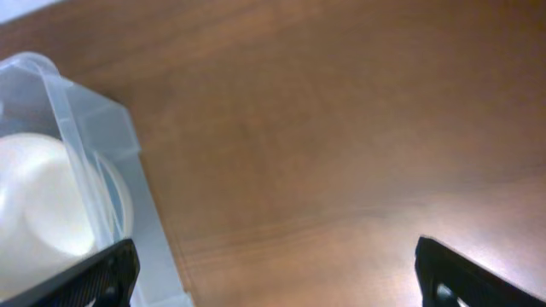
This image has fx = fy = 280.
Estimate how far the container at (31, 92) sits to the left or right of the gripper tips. 0.259 metres to the left.
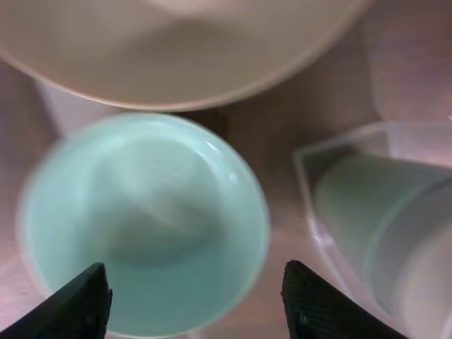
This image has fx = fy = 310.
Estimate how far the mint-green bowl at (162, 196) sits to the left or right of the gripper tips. 0.024 metres to the left.
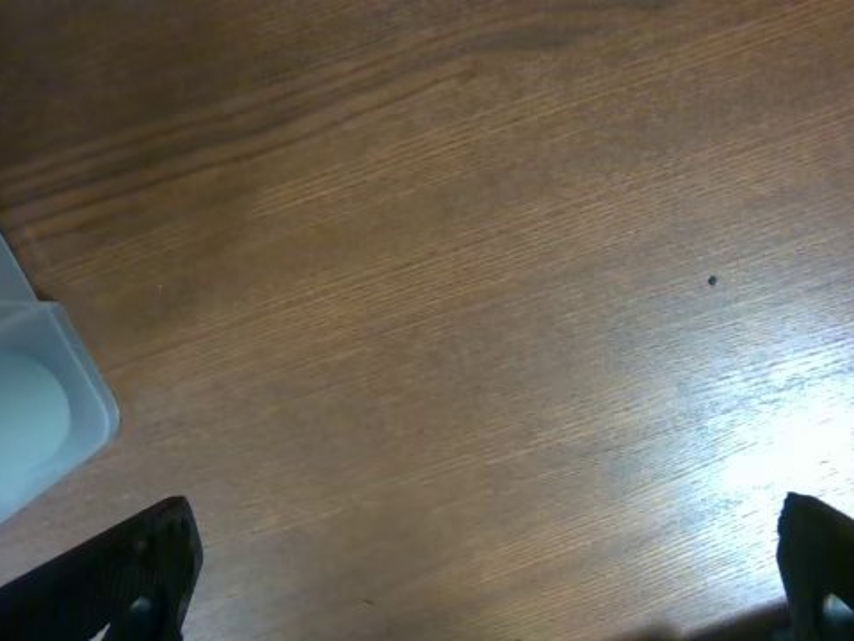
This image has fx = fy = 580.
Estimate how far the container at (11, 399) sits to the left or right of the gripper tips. 0.221 metres to the left.
